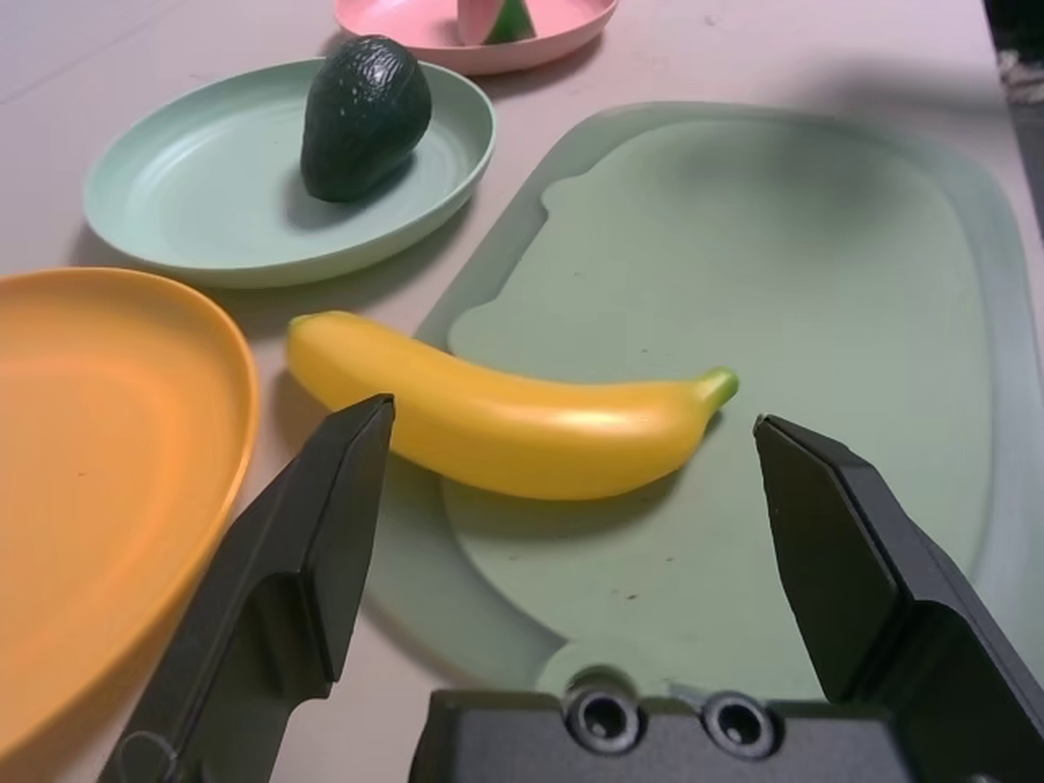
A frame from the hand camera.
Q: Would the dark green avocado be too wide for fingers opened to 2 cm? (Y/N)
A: Y
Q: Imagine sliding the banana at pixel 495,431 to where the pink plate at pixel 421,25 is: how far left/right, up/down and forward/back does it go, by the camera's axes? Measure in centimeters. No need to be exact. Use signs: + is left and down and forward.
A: [+6, -27, +26]
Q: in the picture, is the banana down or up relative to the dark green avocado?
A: down
